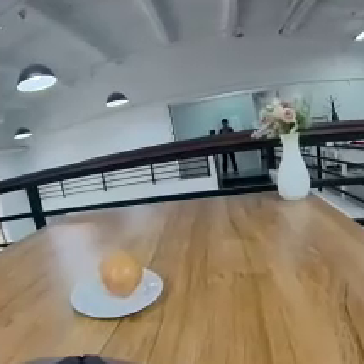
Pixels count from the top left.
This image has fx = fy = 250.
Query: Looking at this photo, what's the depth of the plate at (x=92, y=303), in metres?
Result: 0.347 m.
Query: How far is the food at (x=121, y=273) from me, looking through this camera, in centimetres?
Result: 35.4 cm.
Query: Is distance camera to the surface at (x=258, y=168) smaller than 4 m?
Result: No.
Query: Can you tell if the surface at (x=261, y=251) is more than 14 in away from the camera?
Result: Yes.
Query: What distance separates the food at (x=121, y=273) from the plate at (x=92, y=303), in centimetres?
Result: 7.0 cm.
